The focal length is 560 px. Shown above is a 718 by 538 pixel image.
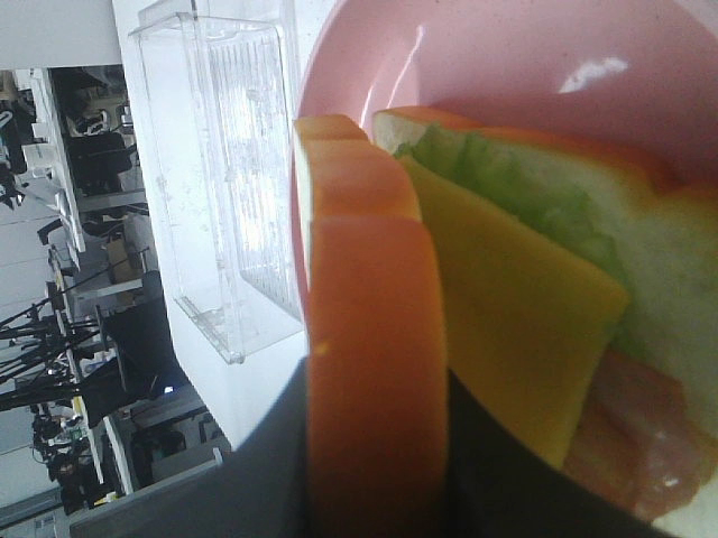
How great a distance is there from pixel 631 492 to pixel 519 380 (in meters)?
0.032

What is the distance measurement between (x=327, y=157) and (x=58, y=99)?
6.901 ft

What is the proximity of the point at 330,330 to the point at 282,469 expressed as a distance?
0.80 inches

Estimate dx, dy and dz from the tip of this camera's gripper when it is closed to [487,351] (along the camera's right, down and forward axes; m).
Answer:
(0.028, -0.009, 0.003)

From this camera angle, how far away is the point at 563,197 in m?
0.121

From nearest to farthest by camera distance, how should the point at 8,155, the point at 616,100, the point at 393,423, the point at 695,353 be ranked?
the point at 393,423, the point at 695,353, the point at 616,100, the point at 8,155

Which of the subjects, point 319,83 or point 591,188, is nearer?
point 591,188

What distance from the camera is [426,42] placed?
0.583 ft

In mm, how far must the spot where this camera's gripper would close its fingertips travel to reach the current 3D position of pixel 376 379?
49

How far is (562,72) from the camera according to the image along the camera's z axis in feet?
0.468

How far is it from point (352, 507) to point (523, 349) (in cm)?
5.9

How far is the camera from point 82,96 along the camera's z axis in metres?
3.480

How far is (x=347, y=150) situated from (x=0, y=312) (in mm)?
5026

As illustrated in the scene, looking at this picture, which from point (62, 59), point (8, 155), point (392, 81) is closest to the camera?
point (392, 81)

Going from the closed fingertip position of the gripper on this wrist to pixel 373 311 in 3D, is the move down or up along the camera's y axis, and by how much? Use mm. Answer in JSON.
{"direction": "up", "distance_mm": 23}

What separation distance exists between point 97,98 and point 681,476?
392.7cm

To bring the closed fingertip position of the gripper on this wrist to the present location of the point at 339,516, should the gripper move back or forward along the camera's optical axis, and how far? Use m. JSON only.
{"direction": "back", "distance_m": 0.047}

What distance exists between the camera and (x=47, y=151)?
6.351 ft

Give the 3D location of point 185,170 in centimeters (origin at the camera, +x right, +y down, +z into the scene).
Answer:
(-12.3, -5.6, 40.0)

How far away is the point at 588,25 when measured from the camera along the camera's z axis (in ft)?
0.435

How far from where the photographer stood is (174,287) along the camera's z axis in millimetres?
406

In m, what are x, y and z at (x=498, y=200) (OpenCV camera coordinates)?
(0.033, -0.012, 0.133)

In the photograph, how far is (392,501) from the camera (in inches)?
2.88

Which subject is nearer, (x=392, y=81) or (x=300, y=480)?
(x=300, y=480)

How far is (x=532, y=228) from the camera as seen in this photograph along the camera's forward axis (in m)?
0.125

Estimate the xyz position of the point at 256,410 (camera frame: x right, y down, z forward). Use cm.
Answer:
(-8.6, 13.6, 47.5)

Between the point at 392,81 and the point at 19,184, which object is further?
the point at 19,184
